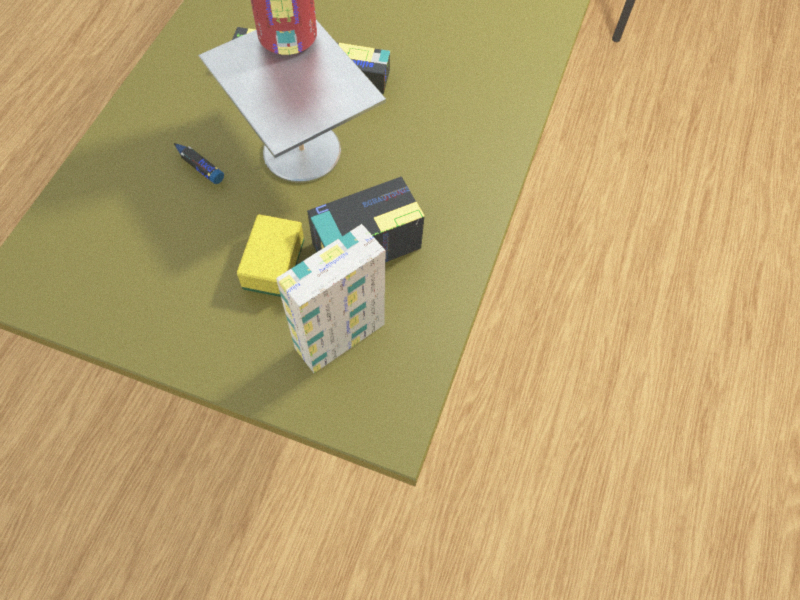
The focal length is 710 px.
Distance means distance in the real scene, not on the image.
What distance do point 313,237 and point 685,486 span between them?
4.059ft

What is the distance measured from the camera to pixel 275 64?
0.833 meters

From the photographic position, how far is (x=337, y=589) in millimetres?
1548

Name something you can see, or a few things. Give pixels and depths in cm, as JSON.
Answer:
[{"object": "box", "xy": [335, 297], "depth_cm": 69.2}]

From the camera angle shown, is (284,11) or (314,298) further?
(284,11)

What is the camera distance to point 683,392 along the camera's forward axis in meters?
1.777

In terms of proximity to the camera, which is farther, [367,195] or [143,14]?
[143,14]

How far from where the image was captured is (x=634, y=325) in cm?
185.9

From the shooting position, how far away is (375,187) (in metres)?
0.837

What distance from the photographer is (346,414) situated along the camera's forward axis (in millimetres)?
786

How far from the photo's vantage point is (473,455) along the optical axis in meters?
1.691

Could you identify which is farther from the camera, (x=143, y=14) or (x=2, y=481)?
(x=143, y=14)

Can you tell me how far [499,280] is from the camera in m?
1.909

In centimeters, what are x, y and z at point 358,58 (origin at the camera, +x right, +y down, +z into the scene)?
(-5.7, -33.2, 97.7)

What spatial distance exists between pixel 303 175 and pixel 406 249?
17.5 cm

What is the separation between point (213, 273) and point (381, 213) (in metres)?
0.220

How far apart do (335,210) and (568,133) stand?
1.503m

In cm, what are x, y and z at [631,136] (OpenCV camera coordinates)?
(70.0, -49.4, 214.8)
